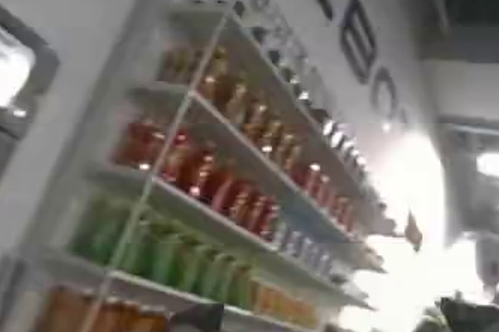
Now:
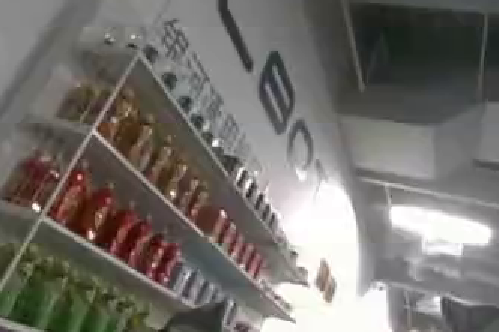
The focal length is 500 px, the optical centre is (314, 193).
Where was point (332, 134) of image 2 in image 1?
[416, 81]
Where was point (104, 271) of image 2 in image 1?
[210, 227]
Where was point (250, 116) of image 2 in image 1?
[333, 67]
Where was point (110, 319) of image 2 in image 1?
[218, 272]
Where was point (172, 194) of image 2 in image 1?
[266, 150]
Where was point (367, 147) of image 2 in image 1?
[453, 93]
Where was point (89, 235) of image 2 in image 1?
[195, 193]
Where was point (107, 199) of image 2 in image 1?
[208, 157]
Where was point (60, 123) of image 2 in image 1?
[160, 86]
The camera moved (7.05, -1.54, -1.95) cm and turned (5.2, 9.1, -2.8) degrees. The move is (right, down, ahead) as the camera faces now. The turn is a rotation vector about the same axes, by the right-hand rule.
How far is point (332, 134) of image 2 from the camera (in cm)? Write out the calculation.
In image 1: (416, 81)
Lens distortion: small
Without the rotation = (416, 81) rotated by (-5.2, -9.1, 2.8) degrees = (338, 133)
Parallax in x = 338 - 332 = 6 px, too small to triangulate
Depth: about 500.7 cm
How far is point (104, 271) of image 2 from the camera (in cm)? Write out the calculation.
In image 1: (210, 227)
Lens distortion: small
Without the rotation = (210, 227) rotated by (-5.2, -9.1, 2.8) degrees = (119, 268)
Parallax in x = 119 - 104 = 15 px
Pixels from centre = 119 - 314 = -195 px
Depth = (focal length * move right - pixels from centre * move ahead) / parallax = (500 * 7.05 - (-195) * (-1.95)) / 15 = (3525 - 380.25) / 15 = 3144.75 / 15 = 209.7 cm
